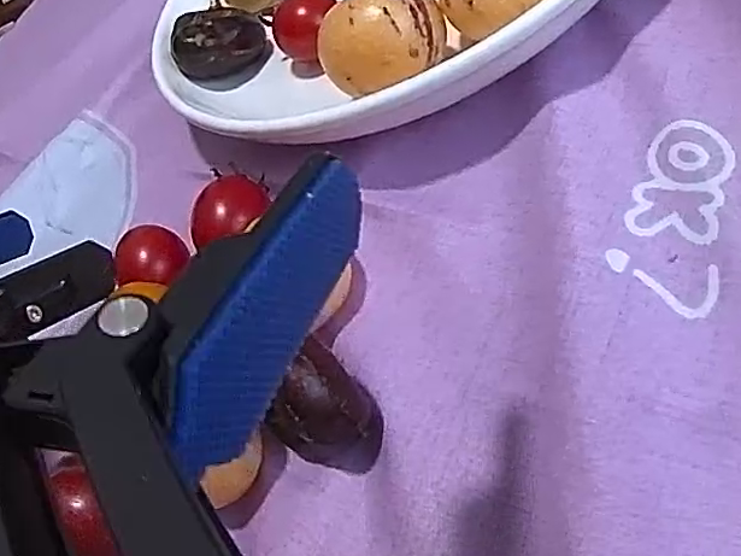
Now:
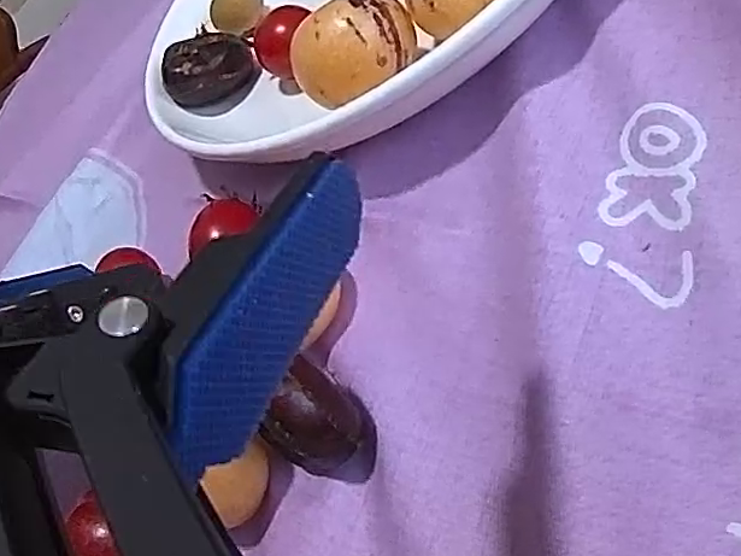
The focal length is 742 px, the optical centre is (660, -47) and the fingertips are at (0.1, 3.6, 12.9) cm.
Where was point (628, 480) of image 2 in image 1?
[650, 482]
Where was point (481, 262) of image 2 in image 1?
[501, 259]
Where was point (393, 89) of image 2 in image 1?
[421, 85]
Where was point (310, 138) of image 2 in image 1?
[327, 124]
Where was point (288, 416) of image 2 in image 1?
[300, 400]
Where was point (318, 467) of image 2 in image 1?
[318, 453]
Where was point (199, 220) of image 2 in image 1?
[204, 195]
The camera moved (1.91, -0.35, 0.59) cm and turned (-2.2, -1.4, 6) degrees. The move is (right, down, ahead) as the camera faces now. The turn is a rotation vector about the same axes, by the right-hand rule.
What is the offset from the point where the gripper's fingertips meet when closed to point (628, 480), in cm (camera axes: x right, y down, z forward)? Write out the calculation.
Same point in image 1: (650, 482)
Lens distortion: too large to triangulate
Depth by eye ~ 12.8 cm
Right of the camera ~ -0.7 cm
Down from the camera ~ 11.2 cm
Offset = (right, down, depth) - fingertips = (-0.7, 11.2, 12.8) - (0.1, 3.6, 12.9) = (-0.8, 7.6, -0.1) cm
If I closed now, would that point be between the fingertips? no
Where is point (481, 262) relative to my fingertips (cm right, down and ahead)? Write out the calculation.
Same point in image 1: (501, 259)
Lens distortion: too large to triangulate
Depth by eye ~ 18.8 cm
Right of the camera ~ -5.0 cm
Down from the camera ~ 8.5 cm
Offset = (right, down, depth) - fingertips = (-5.0, 8.5, 18.8) - (0.1, 3.6, 12.9) = (-5.1, 4.9, 5.9) cm
If I closed now, would that point be between the fingertips? no
